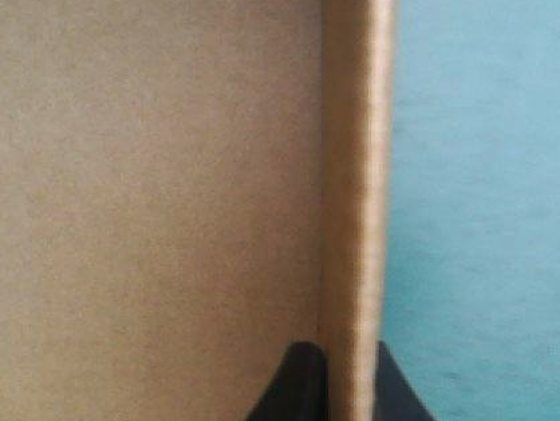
point [303, 353] z-depth:
11.3 centimeters.
measured distance point [303, 353] to point [426, 420]:
2.8 centimeters.
camera range to point [426, 420]:
9.0 centimeters.
point [310, 361] to point [287, 380] straight line:
0.8 centimeters.
point [287, 380] distance from lens:
10.2 centimeters.
point [310, 361] depth from viewpoint:
10.8 centimeters.
